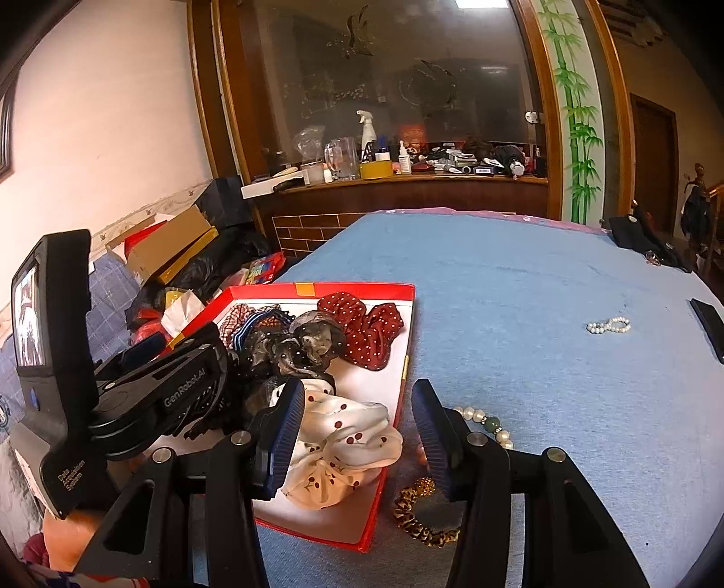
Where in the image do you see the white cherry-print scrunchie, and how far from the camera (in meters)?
(348, 452), 0.127 meters

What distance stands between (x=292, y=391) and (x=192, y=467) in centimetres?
5.2

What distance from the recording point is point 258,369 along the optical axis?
20.8cm

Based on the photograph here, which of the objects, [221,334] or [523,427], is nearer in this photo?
[523,427]

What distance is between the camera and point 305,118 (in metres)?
0.999

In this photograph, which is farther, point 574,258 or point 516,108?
point 516,108

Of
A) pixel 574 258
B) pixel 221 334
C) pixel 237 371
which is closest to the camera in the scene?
pixel 237 371

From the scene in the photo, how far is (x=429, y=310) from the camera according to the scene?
1.046 feet

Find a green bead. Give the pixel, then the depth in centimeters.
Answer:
(489, 424), 17.6 centimeters

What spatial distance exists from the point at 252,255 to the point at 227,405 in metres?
1.090

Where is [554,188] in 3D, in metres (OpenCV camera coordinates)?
(0.580, -0.364, 0.605)

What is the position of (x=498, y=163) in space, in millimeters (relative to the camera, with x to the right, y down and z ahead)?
(420, -442, 663)

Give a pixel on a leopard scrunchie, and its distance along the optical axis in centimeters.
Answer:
[418, 511], 14.0 centimeters

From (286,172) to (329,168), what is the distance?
301mm

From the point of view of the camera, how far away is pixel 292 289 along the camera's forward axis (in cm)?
35.6

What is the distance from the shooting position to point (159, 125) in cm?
100.2

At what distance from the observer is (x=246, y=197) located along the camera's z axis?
44.46 inches

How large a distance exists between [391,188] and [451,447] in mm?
867

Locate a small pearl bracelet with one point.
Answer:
[608, 326]

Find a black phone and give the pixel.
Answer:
[708, 327]

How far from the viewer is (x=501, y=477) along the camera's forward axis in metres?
0.056

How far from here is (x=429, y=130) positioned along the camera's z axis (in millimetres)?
805
